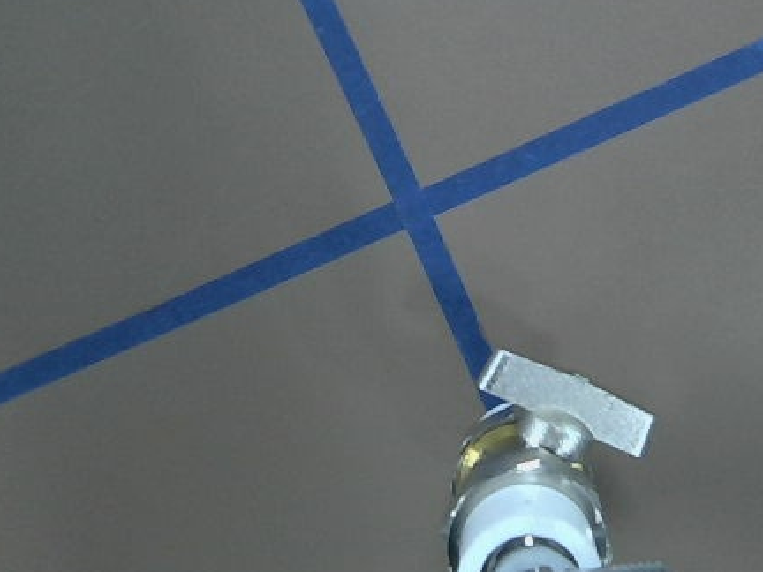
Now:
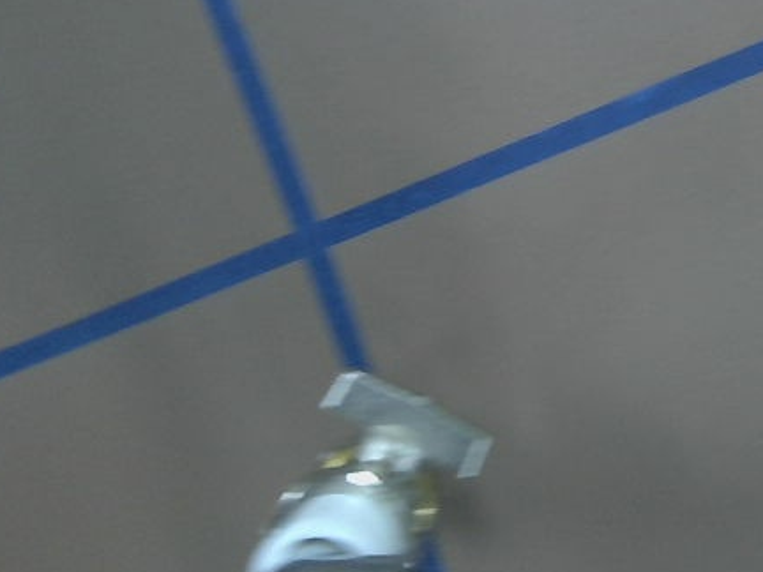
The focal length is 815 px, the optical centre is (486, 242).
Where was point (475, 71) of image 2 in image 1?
[591, 20]
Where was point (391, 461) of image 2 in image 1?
[553, 445]
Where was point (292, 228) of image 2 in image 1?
[391, 197]
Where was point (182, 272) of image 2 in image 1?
[274, 249]
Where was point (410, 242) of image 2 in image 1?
[524, 207]
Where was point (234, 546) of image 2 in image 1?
[342, 539]
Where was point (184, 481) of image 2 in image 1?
[285, 473]
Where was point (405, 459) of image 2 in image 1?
[566, 443]
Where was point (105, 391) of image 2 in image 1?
[193, 381]
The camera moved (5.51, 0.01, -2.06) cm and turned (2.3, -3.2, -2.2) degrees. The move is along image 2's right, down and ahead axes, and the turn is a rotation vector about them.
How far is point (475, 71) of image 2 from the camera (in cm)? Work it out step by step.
Match in image 1: (591, 20)
Lens distortion: small
Corrected for the turn = (591, 20) rotated by (-2.3, 3.2, 2.2) degrees = (644, 58)
Shift in x = 644 - 475 = 169 px
Pixels from centre = 644 - 486 = 158 px
Depth = (focal length × move right - pixels from centre × move ahead) / shift = (815 × 5.51 - 158 × (-2.06)) / 169 = (4490.65 - (-325.48)) / 169 = 4816.13 / 169 = 28.5 cm
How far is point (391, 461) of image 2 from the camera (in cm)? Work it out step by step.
Match in image 1: (553, 445)
Lens distortion: small
Corrected for the turn = (553, 445) rotated by (-2.3, 3.2, 2.2) degrees = (591, 485)
Shift in x = 591 - 391 = 200 px
Pixels from centre = 591 - 486 = 105 px
Depth = (focal length × move right - pixels from centre × move ahead) / shift = (815 × 5.51 - 105 × (-2.06)) / 200 = (4490.65 - (-216.3)) / 200 = 4706.95 / 200 = 23.5 cm
